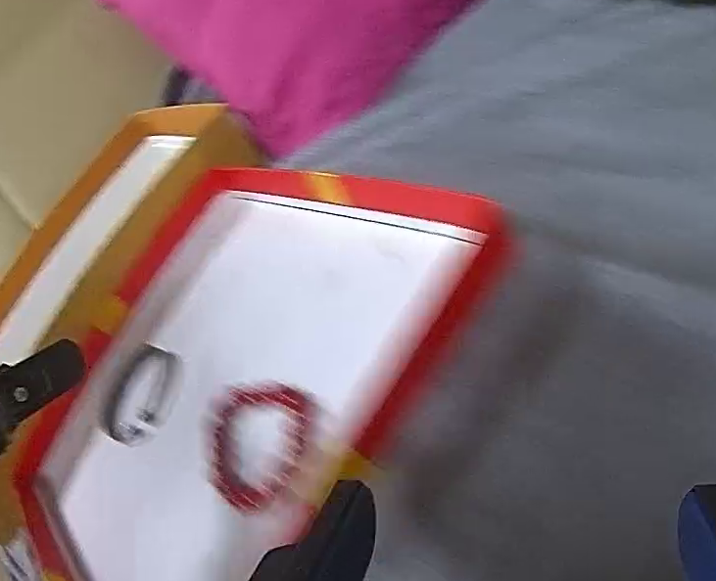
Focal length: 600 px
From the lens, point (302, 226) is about 14.1 inches away.
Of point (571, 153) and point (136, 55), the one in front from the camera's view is point (571, 153).
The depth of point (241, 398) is 11.2 inches.
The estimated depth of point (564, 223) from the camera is 10.2 inches.
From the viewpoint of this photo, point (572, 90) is 12.7 inches away.
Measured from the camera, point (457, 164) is 12.8 inches away.
